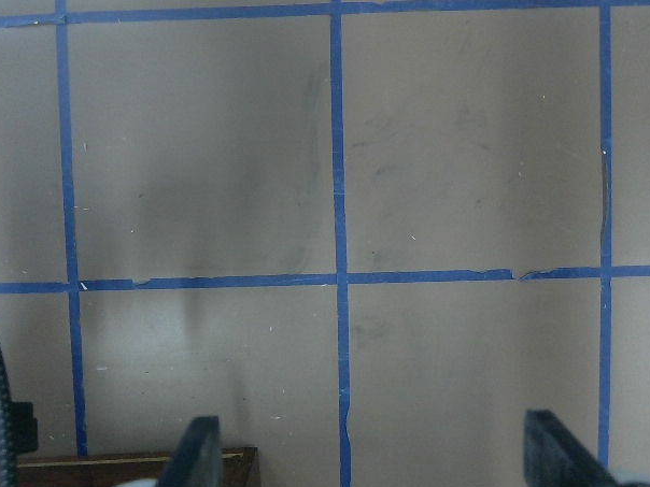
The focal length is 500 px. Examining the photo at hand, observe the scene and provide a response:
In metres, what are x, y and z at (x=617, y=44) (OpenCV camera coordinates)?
(0.255, -0.174, 0.431)

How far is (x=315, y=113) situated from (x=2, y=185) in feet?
0.95

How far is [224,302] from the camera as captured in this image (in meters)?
0.45

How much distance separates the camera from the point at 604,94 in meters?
0.43

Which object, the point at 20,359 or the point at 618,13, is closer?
the point at 618,13

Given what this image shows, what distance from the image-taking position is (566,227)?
0.44 m

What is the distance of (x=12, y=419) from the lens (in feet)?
0.86

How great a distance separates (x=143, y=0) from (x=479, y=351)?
0.43 m

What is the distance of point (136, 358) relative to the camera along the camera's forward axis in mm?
458

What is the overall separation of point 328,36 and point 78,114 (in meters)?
0.23

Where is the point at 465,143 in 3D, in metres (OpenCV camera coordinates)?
(0.124, -0.088, 0.440)

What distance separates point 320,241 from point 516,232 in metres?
0.17

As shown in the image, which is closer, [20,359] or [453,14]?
[453,14]

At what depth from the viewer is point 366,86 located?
17.25 inches

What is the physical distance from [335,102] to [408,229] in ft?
0.42

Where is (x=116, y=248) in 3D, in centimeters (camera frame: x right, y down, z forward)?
(-18.8, 0.5, 45.2)

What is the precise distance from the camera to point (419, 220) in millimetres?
446

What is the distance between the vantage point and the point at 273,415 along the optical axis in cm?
46.0

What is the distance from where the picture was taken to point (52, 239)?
0.45m

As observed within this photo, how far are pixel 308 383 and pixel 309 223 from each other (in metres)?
0.15
